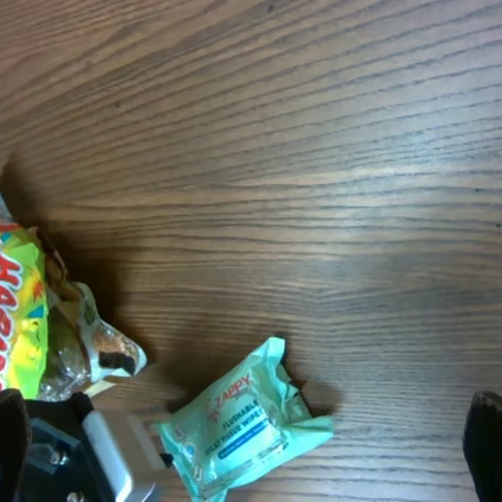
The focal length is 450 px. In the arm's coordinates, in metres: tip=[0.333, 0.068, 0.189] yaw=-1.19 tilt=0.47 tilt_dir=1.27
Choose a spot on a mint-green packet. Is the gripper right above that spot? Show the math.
Mint-green packet: at (246, 427)
Going straight down, the gripper lands at: (363, 265)
Error right in the picture ≈ -0.062 m
Error up in the picture ≈ -0.100 m
Picture right, in the arm's axes = (cos(yaw), sin(yaw)) = (cos(-1.19), sin(-1.19)) = (0.372, -0.928)
Picture up, in the arm's axes = (-sin(yaw), cos(yaw)) = (0.928, 0.372)
Move = error right × picture right + error up × picture up = -0.062 × (0.372, -0.928) + (-0.100) × (0.928, 0.372) = (-0.116, 0.020) m
Goal = tip + move = (0.333, 0.068) + (-0.116, 0.020) = (0.217, 0.088) m
Distance to move = √((-0.116)² + 0.020²) = 0.118 m
Lined up (within 0.02 m)? 0.118 ≥ 0.02, so no
